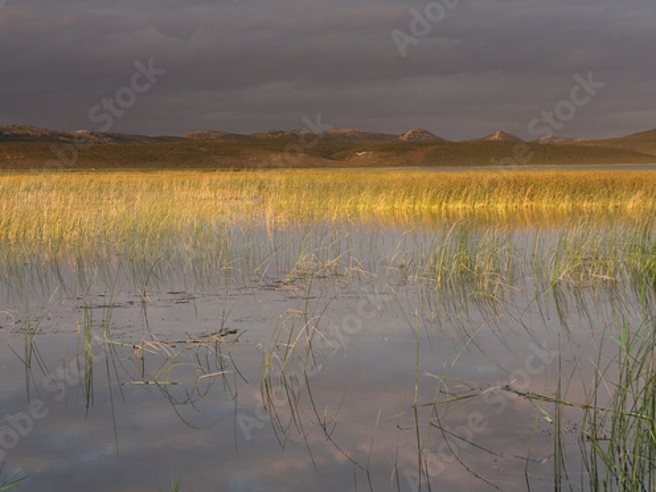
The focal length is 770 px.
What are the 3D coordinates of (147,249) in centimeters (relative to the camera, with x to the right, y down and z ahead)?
(-297, 4, 1303)

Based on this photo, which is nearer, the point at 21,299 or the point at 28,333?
the point at 28,333

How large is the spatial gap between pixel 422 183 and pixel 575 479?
2347 centimetres

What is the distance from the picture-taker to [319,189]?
25845 mm

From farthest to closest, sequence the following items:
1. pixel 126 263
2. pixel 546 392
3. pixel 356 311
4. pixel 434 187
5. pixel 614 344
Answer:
1. pixel 434 187
2. pixel 126 263
3. pixel 356 311
4. pixel 614 344
5. pixel 546 392

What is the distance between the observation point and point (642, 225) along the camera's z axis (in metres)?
13.3

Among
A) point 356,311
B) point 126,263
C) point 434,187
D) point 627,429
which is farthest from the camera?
point 434,187

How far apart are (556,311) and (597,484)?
4.37 meters

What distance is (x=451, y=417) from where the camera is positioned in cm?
513

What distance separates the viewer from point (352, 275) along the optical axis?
10.6 metres

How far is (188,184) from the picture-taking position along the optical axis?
25703 millimetres

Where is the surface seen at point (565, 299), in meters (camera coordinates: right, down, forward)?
(2.70, 0.61, 8.66)

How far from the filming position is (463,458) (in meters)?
4.46

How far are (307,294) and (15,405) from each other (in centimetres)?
418

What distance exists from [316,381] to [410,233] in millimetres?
9404

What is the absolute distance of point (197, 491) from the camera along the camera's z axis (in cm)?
418

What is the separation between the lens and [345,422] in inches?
203

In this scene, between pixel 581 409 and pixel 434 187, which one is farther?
pixel 434 187

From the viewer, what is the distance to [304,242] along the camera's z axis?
44.2 feet

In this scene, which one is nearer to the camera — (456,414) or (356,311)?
(456,414)

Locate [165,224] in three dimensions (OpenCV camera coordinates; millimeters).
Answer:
(-3253, -460, 15830)

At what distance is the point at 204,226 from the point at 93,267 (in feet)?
12.4

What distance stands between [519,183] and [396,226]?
36.1 feet
